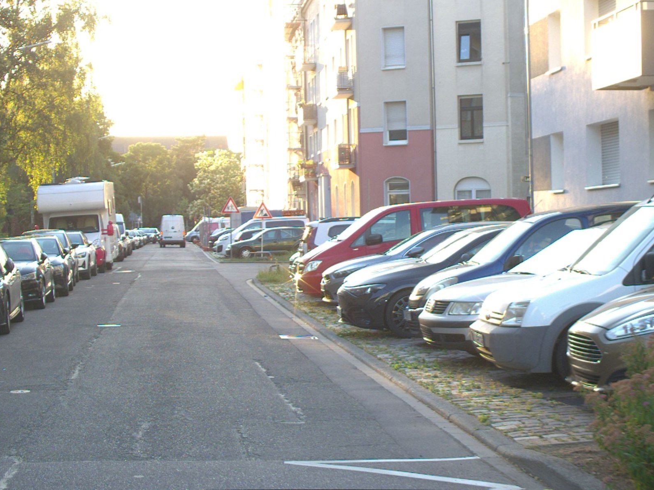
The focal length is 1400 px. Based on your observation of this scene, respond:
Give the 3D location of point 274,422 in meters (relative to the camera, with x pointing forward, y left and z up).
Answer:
(11.71, 0.44, -1.47)

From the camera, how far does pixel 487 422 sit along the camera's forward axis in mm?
11409

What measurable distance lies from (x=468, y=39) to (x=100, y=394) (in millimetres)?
52755

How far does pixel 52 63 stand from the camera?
190ft

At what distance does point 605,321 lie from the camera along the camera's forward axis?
10.9m

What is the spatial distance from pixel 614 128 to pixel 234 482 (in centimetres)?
2268

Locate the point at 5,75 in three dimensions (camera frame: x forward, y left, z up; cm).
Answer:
(5441, 1253, 655)

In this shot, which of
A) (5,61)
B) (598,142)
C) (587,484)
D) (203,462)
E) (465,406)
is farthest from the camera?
(5,61)

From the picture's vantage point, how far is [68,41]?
64.7 m

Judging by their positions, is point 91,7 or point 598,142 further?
point 91,7

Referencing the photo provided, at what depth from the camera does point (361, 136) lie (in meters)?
70.4

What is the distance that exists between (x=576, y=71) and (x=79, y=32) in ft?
105

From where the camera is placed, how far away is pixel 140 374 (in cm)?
1522

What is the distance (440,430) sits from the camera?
1125cm

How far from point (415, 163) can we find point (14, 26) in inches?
804

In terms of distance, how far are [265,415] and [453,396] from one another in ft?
6.38

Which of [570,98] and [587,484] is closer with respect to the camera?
[587,484]

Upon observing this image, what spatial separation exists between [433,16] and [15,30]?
2013 cm

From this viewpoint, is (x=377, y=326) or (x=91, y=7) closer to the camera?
(x=377, y=326)

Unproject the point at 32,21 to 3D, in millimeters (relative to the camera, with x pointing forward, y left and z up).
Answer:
(54397, 11471, 8639)

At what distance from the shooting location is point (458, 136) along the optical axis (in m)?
64.7

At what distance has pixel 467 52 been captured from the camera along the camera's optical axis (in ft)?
211

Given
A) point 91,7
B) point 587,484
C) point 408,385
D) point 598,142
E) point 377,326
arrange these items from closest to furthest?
point 587,484 → point 408,385 → point 377,326 → point 598,142 → point 91,7
